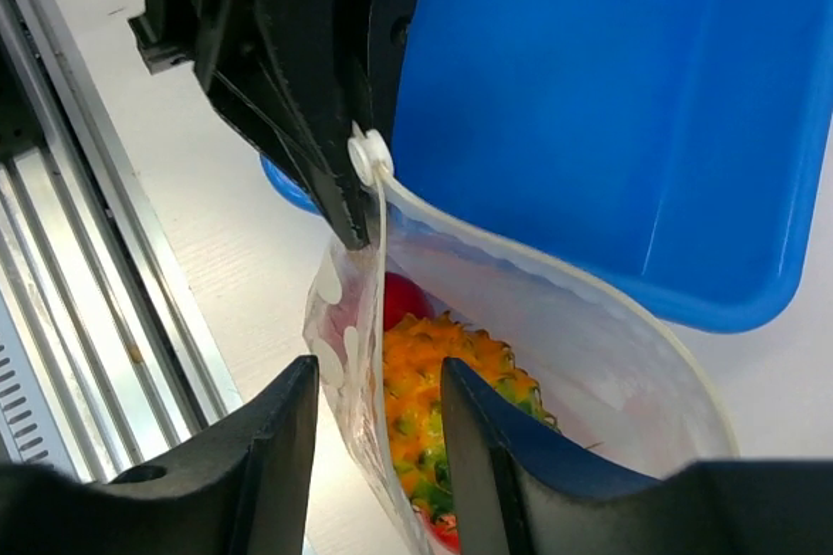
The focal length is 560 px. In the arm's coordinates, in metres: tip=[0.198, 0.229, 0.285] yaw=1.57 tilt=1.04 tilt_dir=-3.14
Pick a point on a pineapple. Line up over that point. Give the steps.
Pineapple: at (415, 345)
Spot straight below the gripper: (382, 378)
Gap right in the image ≈ 0.017 m
Gap up in the image ≈ 0.016 m
Image right, in the arm's axes = (cos(yaw), sin(yaw)) = (cos(1.57), sin(1.57)) = (0.001, 1.000)
Image up, in the arm's axes = (-sin(yaw), cos(yaw)) = (-1.000, 0.001)
Move = gap right * image right + gap up * image up = 0.017 * (0.001, 1.000) + 0.016 * (-1.000, 0.001) = (-0.016, 0.017) m
Target = tip + move = (0.198, 0.229) + (-0.016, 0.017) = (0.182, 0.246) m
Distance to move = sqrt((-0.016)^2 + 0.017^2) = 0.023 m
Lined up before the move (within 0.02 m)? 0.023 >= 0.02, so no
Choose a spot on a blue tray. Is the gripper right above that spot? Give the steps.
Blue tray: at (613, 108)
Spot straight below the gripper: (382, 378)
Gap right in the image ≈ 0.184 m
Gap up in the image ≈ 0.213 m
Image right, in the arm's axes = (cos(yaw), sin(yaw)) = (cos(1.57), sin(1.57)) = (0.001, 1.000)
Image up, in the arm's axes = (-sin(yaw), cos(yaw)) = (-1.000, 0.001)
Move = gap right * image right + gap up * image up = 0.184 * (0.001, 1.000) + 0.213 * (-1.000, 0.001) = (-0.213, 0.184) m
Target = tip + move = (0.198, 0.229) + (-0.213, 0.184) = (-0.015, 0.413) m
Distance to move = sqrt((-0.213)^2 + 0.184^2) = 0.281 m
Lined up (within 0.02 m)? 0.281 >= 0.02, so no
